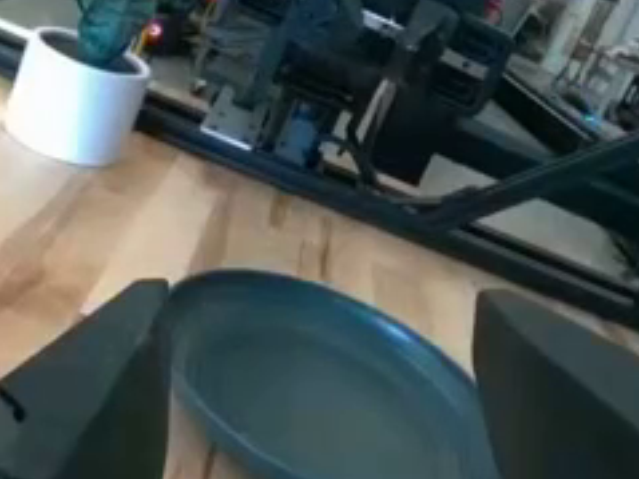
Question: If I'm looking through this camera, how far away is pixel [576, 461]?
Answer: Looks like 85 millimetres.

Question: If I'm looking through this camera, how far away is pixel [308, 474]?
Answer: Looks like 360 millimetres.

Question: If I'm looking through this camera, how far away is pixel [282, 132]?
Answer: Looks like 728 millimetres.

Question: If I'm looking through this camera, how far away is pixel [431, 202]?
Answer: Looks like 760 millimetres.

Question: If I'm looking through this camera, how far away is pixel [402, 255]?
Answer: Looks like 675 millimetres.

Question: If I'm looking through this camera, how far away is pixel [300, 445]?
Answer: Looks like 404 millimetres.

